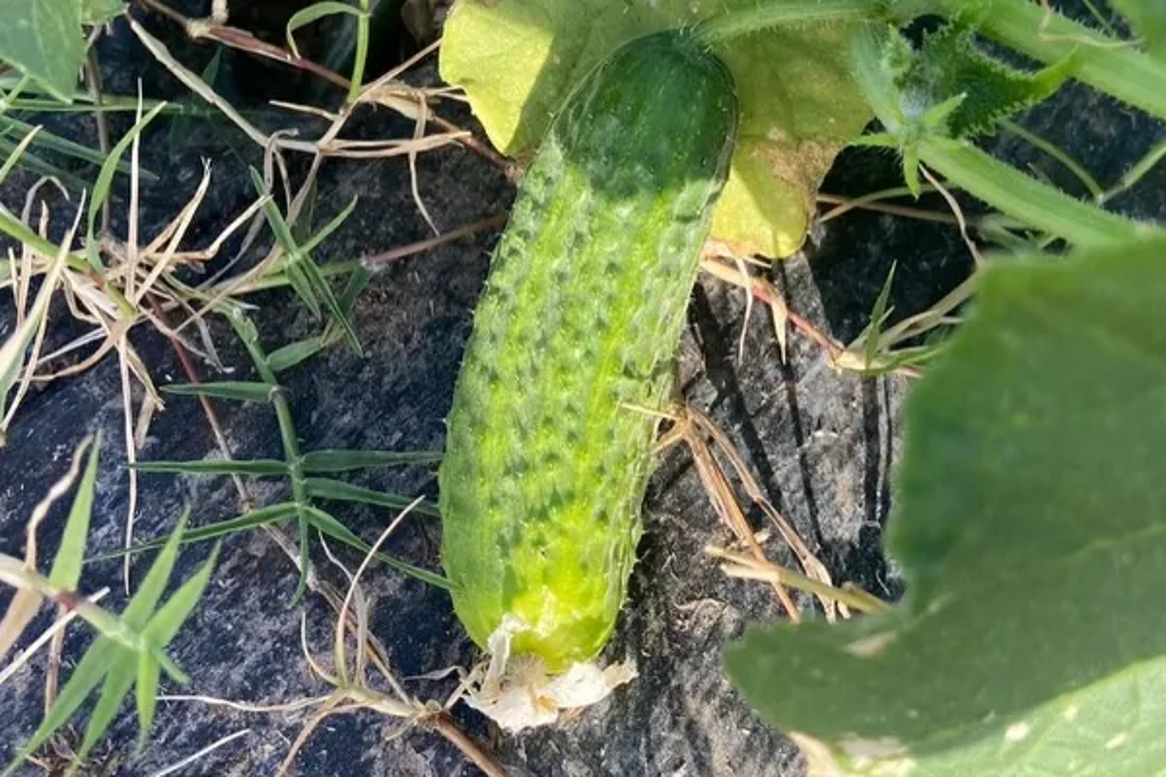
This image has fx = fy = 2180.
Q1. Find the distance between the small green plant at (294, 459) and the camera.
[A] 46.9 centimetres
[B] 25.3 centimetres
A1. A

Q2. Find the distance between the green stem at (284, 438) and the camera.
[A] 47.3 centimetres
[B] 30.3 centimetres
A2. A

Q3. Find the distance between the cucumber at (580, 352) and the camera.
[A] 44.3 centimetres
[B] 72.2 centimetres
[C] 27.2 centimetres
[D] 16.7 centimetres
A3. A

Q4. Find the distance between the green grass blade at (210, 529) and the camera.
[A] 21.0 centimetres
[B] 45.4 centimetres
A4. B

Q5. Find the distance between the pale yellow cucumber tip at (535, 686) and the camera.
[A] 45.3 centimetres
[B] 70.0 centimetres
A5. A

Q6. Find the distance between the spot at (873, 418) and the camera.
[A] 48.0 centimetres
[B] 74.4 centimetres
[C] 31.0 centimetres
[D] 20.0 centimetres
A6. A

